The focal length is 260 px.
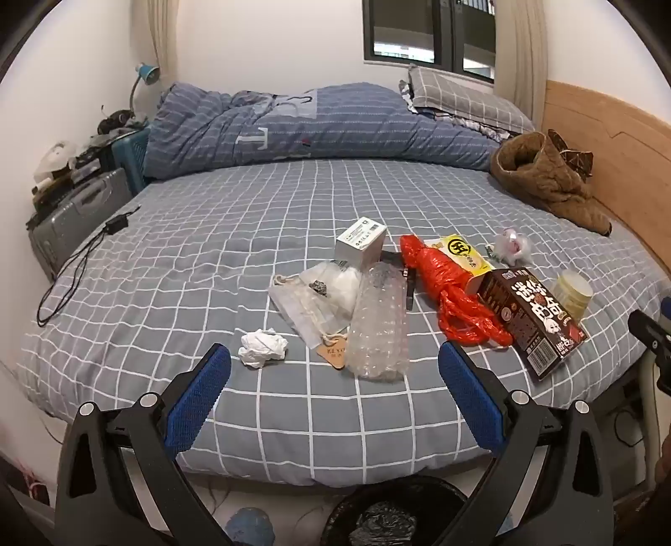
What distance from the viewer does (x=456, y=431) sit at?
20.2 cm

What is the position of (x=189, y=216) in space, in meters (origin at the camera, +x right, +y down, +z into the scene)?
(-0.358, -0.147, 0.561)

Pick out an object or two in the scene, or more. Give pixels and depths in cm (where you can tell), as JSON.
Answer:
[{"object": "dark cookie box", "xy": [531, 319], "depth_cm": 22.4}, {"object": "small clear wrapper", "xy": [514, 246]}, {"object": "white box", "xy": [361, 244], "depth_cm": 32.4}, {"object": "pale yellow tub", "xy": [573, 292]}, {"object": "drawstring pouch", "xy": [319, 300], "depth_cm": 29.9}, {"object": "pillow", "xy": [461, 99], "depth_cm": 81.9}]

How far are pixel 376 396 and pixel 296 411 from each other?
7.9 centimetres

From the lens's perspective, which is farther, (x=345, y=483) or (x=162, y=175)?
(x=162, y=175)

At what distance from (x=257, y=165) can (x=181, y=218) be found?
0.452 m

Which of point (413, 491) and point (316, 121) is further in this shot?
point (316, 121)

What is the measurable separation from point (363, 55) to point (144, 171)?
1167 millimetres

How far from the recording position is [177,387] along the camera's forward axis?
0.070 metres

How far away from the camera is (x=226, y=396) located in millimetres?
224

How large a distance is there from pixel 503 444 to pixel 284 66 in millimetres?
1430

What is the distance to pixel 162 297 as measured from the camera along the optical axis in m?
0.324

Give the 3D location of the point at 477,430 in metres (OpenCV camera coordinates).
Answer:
(0.049, 0.053, 0.067)

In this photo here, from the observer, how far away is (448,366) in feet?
0.319

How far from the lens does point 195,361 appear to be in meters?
0.258

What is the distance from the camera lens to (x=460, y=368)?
87mm

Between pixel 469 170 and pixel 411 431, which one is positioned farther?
pixel 469 170

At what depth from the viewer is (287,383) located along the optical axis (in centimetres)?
23.7
